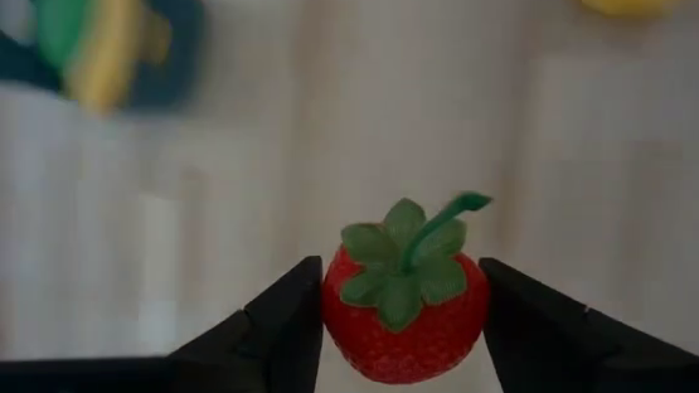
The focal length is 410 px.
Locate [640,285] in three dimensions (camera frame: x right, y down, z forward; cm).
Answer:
(13.7, 4.2, 18.5)

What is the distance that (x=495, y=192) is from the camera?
8.24 inches

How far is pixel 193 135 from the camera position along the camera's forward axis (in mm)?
288

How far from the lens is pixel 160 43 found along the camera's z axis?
0.899ft

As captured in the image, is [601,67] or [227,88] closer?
[601,67]

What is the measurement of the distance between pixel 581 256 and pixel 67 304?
1.300ft

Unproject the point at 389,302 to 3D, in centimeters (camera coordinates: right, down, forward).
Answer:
(0.8, 2.1, 8.1)

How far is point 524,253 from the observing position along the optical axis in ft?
0.673

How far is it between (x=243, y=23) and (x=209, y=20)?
0.092ft

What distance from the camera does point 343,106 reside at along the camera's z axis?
0.241 meters

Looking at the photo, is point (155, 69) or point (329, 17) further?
point (155, 69)

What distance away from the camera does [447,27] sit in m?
0.215

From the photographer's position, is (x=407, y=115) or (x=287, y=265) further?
(x=287, y=265)

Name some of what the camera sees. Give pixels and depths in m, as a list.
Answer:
- small red strawberry [401,318]: 0.079 m

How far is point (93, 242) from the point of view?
0.336 metres

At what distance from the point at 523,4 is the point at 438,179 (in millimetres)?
95

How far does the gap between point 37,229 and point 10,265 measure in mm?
55

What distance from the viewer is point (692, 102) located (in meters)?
0.174
